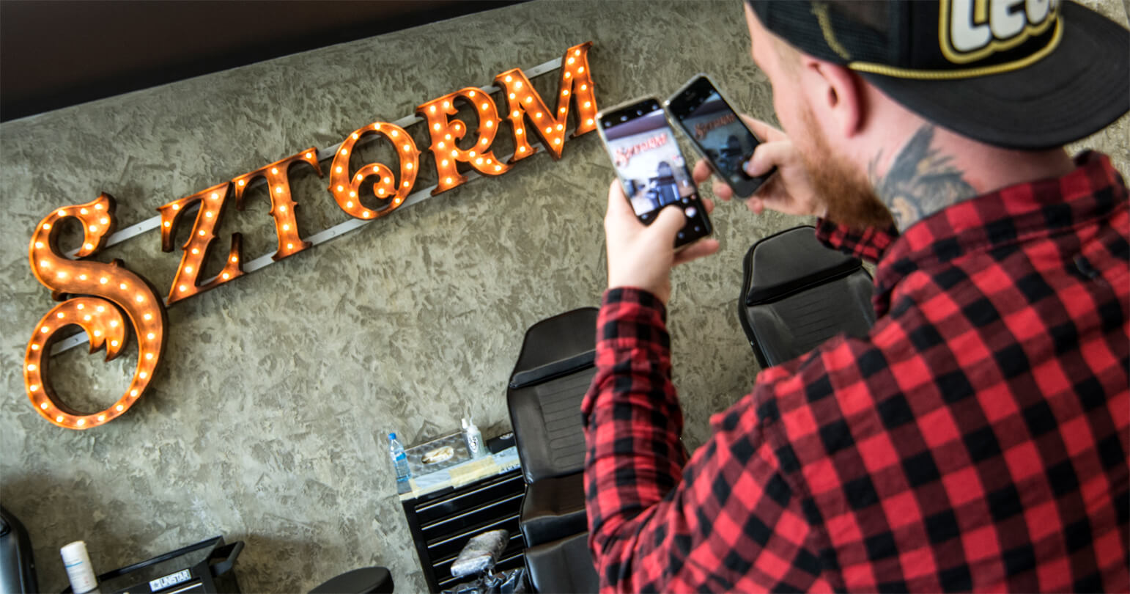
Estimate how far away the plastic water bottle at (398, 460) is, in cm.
364.3
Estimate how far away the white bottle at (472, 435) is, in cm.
364.6
